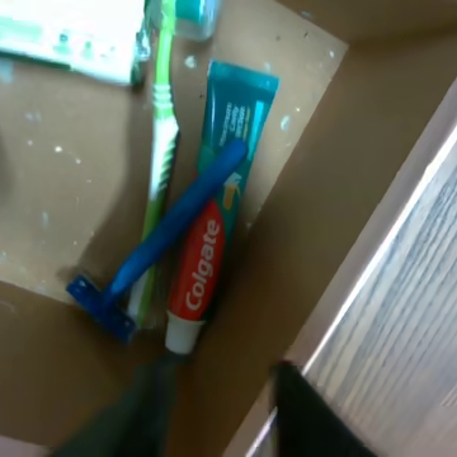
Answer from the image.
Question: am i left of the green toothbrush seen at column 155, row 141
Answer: No.

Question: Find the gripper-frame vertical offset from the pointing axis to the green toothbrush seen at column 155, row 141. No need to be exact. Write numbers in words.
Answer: Up: twenty-seven millimetres.

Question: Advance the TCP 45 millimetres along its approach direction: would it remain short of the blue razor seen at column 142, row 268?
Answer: Yes.

